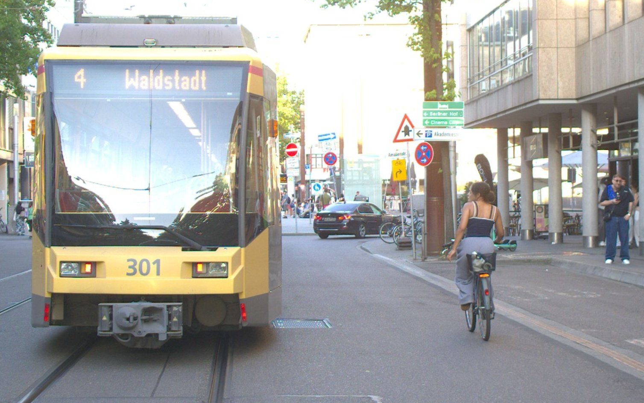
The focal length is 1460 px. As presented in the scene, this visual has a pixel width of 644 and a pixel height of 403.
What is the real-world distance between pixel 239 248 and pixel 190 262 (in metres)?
0.57

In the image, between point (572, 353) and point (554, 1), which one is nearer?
point (572, 353)

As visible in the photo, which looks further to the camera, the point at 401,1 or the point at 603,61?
the point at 603,61

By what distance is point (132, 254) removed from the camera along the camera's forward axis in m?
13.0

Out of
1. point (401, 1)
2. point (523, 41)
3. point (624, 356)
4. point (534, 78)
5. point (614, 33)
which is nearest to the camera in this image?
point (624, 356)

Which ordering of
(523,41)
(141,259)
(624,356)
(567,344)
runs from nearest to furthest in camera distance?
(141,259)
(624,356)
(567,344)
(523,41)

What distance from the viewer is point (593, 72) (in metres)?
37.9

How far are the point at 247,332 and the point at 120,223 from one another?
108 inches

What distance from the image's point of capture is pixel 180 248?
13.2m

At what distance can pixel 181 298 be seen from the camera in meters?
12.9

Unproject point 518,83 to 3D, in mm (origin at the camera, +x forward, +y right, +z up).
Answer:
(43433, 5819, 3463)

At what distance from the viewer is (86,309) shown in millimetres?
13936

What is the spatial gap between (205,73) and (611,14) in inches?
960

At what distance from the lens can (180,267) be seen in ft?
42.6

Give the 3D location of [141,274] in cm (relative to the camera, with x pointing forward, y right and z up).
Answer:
(1292, -160, -64)

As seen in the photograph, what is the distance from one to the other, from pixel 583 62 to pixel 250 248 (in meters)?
26.5

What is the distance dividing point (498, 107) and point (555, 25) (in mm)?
8408

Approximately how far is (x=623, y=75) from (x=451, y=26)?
18.1 feet

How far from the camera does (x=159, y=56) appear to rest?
13.7 metres

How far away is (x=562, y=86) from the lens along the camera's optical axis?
38364mm

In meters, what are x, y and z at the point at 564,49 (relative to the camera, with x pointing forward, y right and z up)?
(38.31, 6.32, 3.94)

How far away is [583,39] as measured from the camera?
38.3 metres

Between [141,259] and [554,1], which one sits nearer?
[141,259]
